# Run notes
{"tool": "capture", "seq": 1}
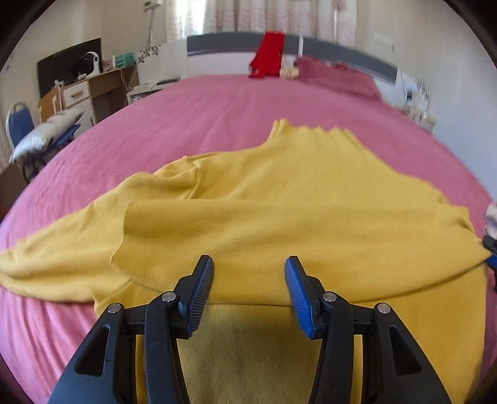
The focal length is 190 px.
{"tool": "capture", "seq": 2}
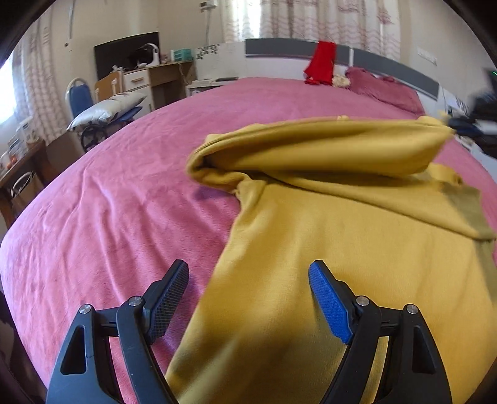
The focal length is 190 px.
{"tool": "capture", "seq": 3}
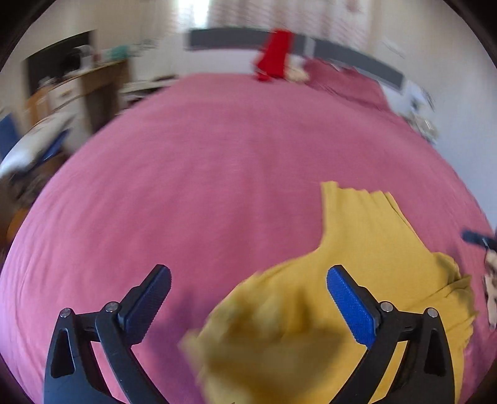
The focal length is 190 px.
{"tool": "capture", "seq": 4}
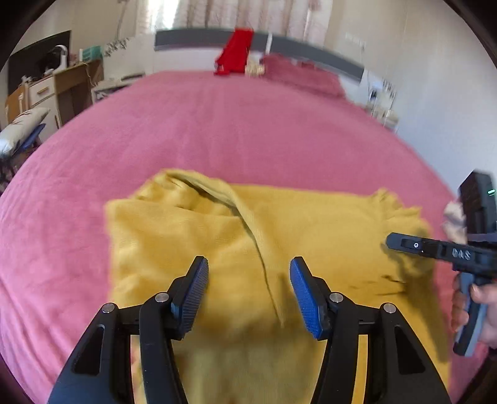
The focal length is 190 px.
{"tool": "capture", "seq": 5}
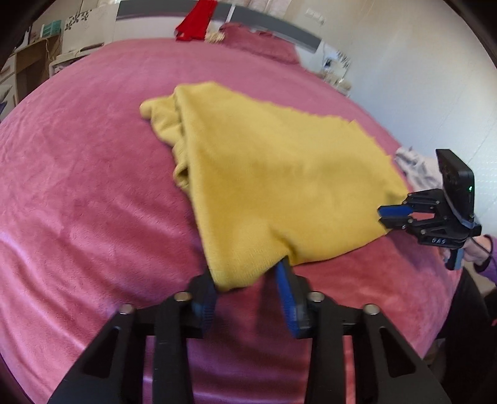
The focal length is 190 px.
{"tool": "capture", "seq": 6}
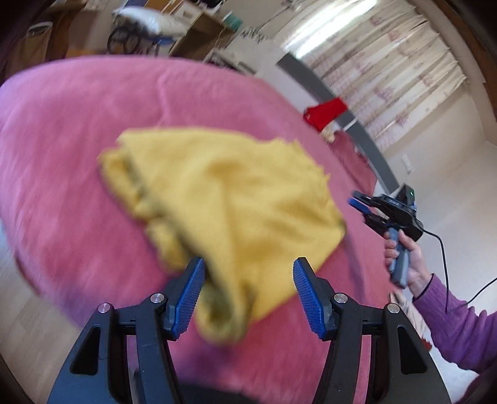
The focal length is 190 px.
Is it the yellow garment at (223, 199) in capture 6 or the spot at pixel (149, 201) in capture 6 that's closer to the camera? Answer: spot at pixel (149, 201) in capture 6
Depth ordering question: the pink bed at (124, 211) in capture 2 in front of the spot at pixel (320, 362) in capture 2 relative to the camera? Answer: No.
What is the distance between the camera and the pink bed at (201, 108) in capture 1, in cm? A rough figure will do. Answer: 44
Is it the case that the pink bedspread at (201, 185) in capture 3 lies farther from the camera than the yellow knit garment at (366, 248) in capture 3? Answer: Yes.
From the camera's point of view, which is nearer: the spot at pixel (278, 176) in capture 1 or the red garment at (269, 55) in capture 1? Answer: spot at pixel (278, 176) in capture 1
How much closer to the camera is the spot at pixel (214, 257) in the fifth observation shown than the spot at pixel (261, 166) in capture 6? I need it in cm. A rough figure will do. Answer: 18
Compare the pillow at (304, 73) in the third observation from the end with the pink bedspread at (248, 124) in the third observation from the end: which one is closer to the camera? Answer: pink bedspread
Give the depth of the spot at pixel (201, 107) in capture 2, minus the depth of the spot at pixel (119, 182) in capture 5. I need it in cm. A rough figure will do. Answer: 33
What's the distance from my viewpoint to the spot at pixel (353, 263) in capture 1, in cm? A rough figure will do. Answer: 13
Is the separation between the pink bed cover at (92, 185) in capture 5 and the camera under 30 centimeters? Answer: Yes.
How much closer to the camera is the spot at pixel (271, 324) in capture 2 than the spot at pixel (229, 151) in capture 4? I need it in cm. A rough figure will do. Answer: 22
